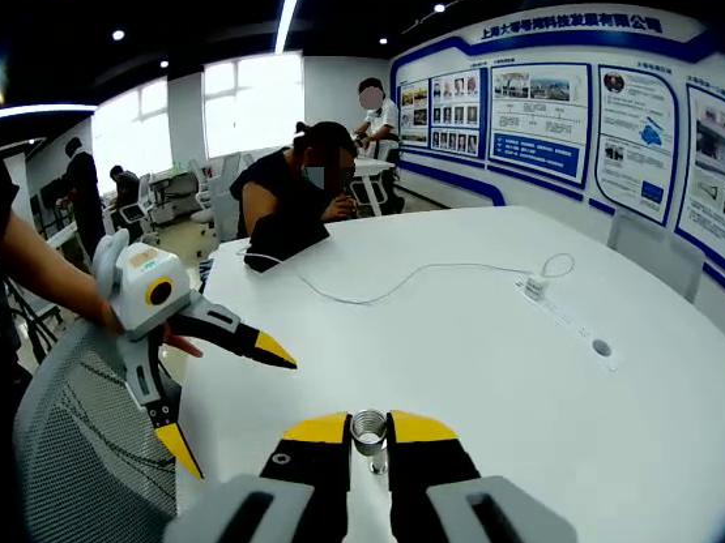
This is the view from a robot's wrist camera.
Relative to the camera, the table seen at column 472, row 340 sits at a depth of 36 centimeters.
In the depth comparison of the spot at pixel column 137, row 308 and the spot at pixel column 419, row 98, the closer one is the spot at pixel column 137, row 308.
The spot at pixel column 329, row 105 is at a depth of 396 centimeters.
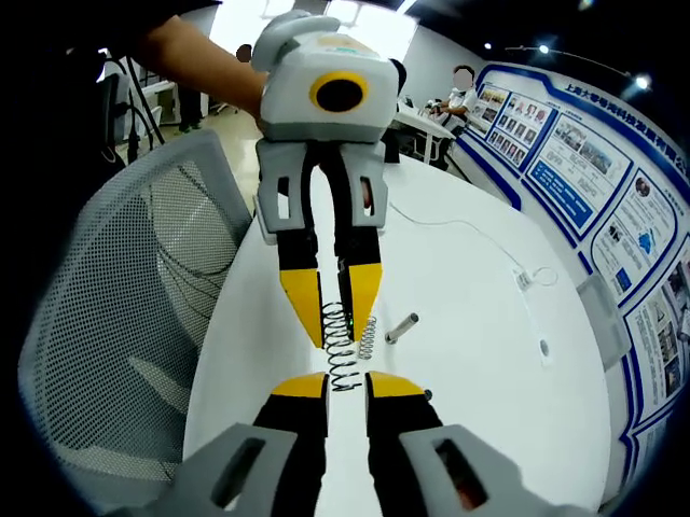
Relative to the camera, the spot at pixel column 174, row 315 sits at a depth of 21 centimeters.
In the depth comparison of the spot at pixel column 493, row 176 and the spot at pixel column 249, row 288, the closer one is the spot at pixel column 249, row 288.
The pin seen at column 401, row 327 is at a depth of 24 centimeters.
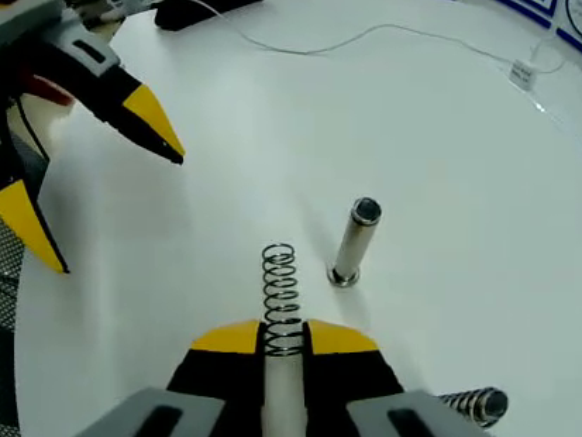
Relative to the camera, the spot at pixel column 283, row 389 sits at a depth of 12 centimeters.
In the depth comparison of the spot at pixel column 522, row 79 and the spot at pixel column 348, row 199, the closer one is the spot at pixel column 348, row 199.
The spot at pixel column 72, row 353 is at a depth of 12 centimeters.
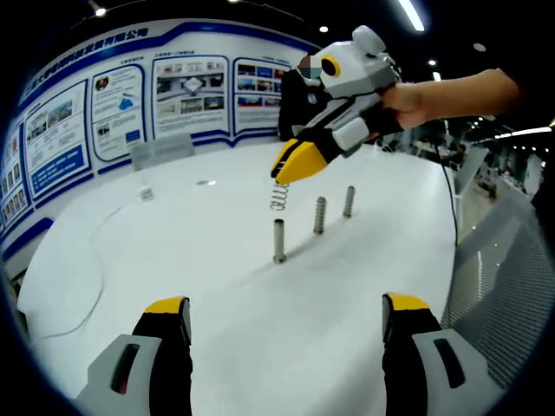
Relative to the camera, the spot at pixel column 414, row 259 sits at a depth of 22 centimeters.
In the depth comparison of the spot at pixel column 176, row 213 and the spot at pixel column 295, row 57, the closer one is the spot at pixel column 176, row 213.
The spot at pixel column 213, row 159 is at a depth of 80 centimeters.
